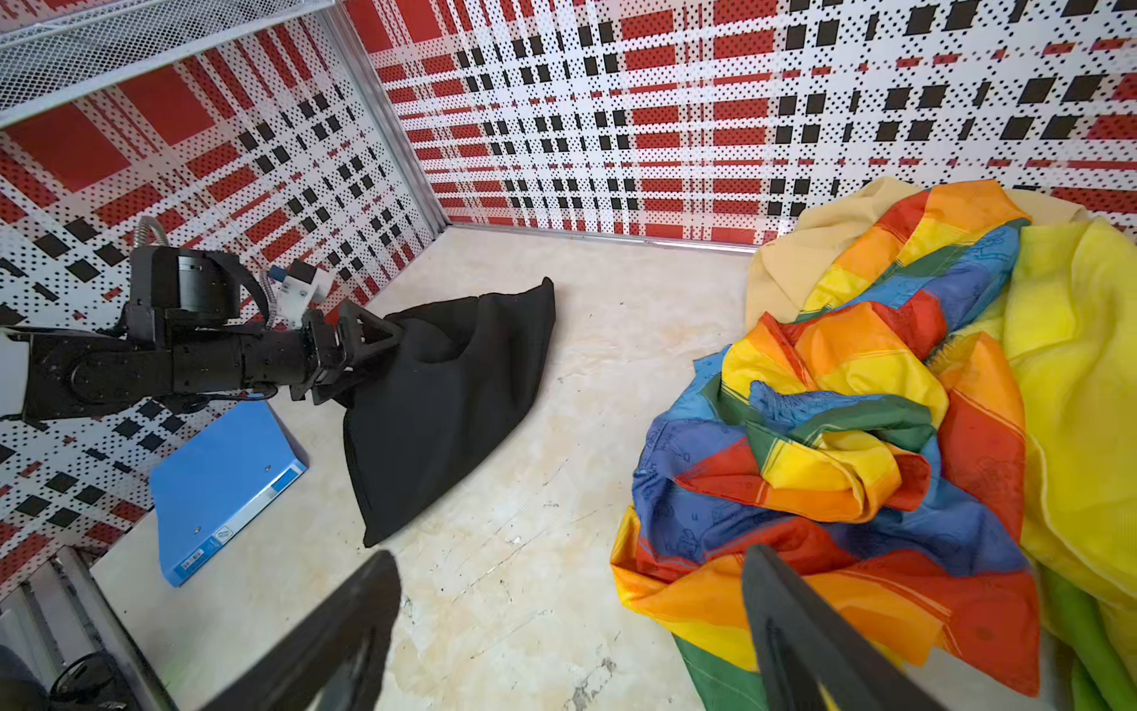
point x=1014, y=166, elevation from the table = 92 millimeters
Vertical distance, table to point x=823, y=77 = 190 millimeters
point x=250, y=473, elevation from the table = 19 millimeters
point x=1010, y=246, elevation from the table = 97 millimeters
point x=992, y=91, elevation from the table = 166 millimeters
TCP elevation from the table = 277 millimeters
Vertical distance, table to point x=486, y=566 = 0 millimeters
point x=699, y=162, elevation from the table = 99 millimeters
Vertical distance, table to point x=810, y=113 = 154 millimeters
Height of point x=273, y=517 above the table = 0 millimeters
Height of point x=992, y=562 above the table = 101 millimeters
